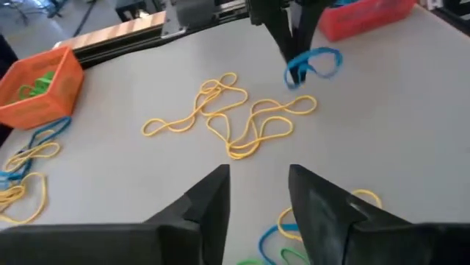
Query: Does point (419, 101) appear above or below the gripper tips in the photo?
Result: above
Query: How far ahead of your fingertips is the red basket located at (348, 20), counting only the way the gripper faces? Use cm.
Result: 28.2 cm
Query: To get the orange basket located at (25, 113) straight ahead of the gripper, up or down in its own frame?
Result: down
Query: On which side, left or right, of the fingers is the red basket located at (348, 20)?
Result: right
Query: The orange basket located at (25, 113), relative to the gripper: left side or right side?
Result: left
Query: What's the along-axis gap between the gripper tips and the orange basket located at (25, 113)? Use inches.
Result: 10.2 in
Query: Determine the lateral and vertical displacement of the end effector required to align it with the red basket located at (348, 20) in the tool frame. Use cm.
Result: 15.0 cm to the right; 9.4 cm up
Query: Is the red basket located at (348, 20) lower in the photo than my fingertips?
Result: no
